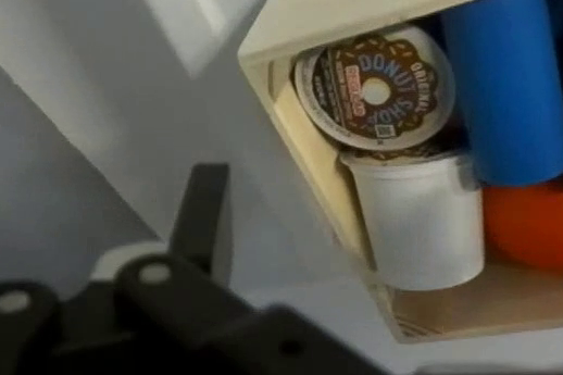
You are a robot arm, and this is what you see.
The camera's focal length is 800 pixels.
Could you tell me the width of the white cup in m? A rough figure will do. Return JSON.
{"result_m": 0.04}
Depth estimate for the white cup, please. (Unit: m) A rough figure will do. Return JSON.
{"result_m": 0.25}
